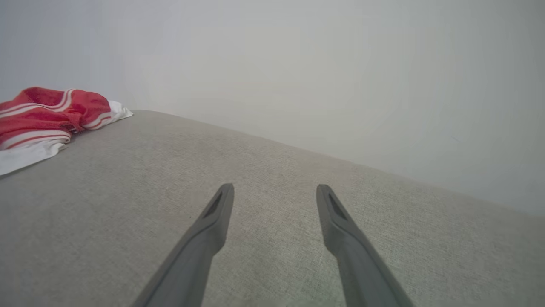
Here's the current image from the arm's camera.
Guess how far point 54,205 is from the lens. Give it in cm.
approx. 22 cm
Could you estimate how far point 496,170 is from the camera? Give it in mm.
approx. 336 mm
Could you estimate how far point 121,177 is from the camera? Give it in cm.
approx. 26 cm
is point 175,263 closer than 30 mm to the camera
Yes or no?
no
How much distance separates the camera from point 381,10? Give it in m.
approx. 0.31 m
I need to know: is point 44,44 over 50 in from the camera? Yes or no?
no
